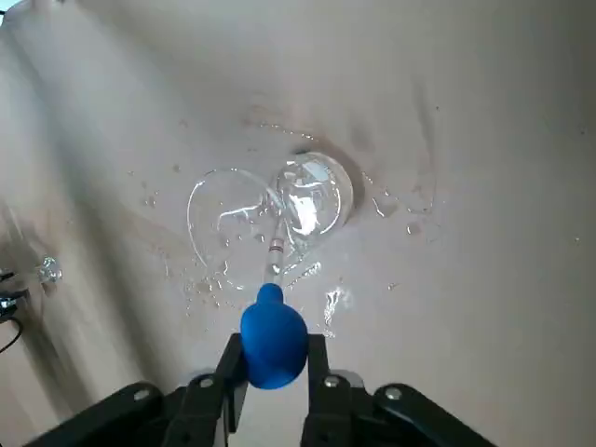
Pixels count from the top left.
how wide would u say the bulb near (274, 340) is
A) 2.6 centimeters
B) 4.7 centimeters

A

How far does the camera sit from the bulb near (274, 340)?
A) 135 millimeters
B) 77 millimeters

A

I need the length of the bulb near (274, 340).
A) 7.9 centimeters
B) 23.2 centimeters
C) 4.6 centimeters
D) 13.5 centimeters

C

